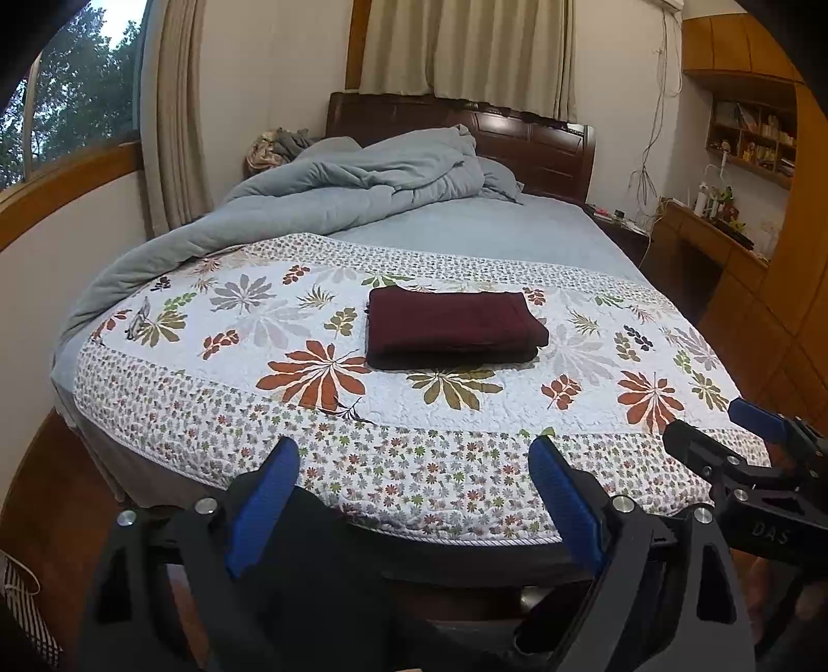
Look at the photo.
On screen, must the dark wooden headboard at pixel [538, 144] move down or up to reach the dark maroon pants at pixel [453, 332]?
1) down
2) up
1

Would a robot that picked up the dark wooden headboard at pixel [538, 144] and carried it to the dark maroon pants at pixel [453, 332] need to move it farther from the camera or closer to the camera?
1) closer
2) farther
1

